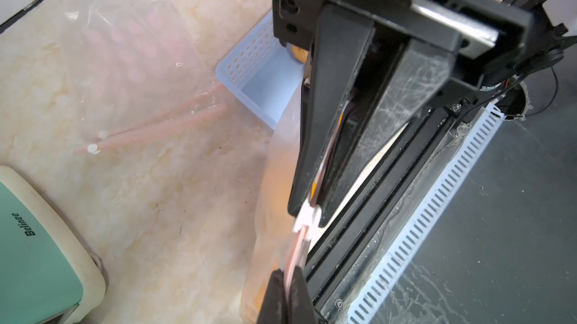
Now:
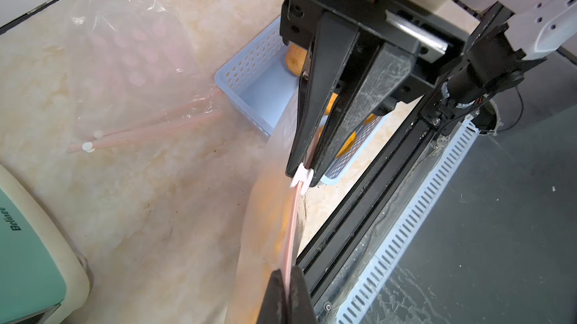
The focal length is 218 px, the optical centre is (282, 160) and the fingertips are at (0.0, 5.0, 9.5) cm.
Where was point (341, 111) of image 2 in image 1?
[355, 128]
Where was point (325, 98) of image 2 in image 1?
[332, 118]
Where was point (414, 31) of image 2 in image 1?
[450, 18]
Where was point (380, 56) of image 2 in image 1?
[406, 59]
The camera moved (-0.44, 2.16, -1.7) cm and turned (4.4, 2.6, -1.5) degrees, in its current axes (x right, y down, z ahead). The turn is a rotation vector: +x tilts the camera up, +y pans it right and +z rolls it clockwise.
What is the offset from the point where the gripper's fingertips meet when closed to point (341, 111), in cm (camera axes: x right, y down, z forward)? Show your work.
In image 1: (355, 128)
Lens distortion: small
Without the rotation = (355, 128) rotated by (-4.4, -2.6, 1.5) degrees = (344, 147)
Shift in y = 147 − 111 = 36 px
Pixels from centre = 147 − 160 = -13 px
Depth = (focal length × move down − pixels from centre × move ahead) ÷ shift = (218 × 2.16 − (-13) × (-1.7)) ÷ 36 = (470.88 − 22.1) ÷ 36 = 448.78 ÷ 36 = 12.5 cm
Right of the camera = (x − centre x) × depth ÷ focal length = (341 − 282) × 12.5 ÷ 218 = 3.4 cm
Down from the camera = (y − centre y) × depth ÷ focal length = (111 − 160) × 12.5 ÷ 218 = -2.8 cm
From the fingertips = (right, down, depth) − fingertips = (3.4, -2.8, 12.5) − (0.0, 5.0, 9.5) = (3.4, -7.8, 3.0) cm
Between the fingers? no
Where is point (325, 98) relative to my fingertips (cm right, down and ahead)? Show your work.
In image 1: (332, 118)
Lens distortion: small
Without the rotation = (332, 118) rotated by (-4.4, -2.6, 1.5) degrees = (322, 137)
Shift in y = 137 − 98 = 39 px
Pixels from centre = 137 − 160 = -23 px
Depth = (focal length × move down − pixels from centre × move ahead) ÷ shift = (218 × 2.16 − (-23) × (-1.7)) ÷ 39 = (470.88 − 39.1) ÷ 39 = 431.78 ÷ 39 = 11.1 cm
Right of the camera ≈ 2.2 cm
Down from the camera ≈ -3.0 cm
From the fingertips = (right, down, depth) − fingertips = (2.2, -3.0, 11.1) − (0.0, 5.0, 9.5) = (2.2, -8.0, 1.6) cm
Between the fingers? no
